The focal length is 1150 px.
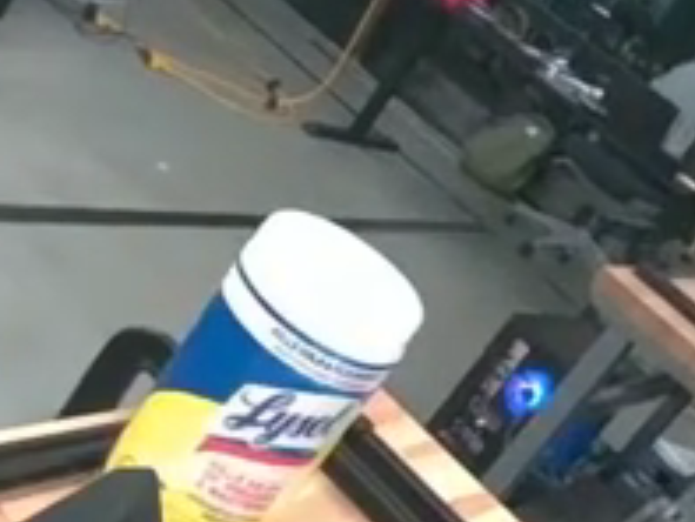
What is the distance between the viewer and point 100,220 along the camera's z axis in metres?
3.134

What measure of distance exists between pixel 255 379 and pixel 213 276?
104.24 inches

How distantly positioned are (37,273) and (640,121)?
277.4cm

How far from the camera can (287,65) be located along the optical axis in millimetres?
5379

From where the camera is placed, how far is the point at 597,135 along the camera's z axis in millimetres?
4694

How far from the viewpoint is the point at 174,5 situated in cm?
525.4

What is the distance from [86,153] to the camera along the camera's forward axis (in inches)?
137.10

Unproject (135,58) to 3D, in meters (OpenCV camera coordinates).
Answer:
(-0.828, -0.793, 4.528)

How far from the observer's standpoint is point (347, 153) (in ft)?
16.654

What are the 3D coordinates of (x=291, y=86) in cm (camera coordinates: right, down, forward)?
(-25.3, -78.4, 519.4)

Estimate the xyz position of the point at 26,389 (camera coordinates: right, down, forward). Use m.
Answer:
(-0.643, 0.259, 2.302)

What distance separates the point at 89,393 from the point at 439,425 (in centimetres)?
207.0

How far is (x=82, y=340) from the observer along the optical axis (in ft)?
8.469

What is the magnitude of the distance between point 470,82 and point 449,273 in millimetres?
1113

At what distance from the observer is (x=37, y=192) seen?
3051 mm

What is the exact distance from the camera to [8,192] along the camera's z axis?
2.958m

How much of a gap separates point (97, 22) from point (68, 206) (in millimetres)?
1625
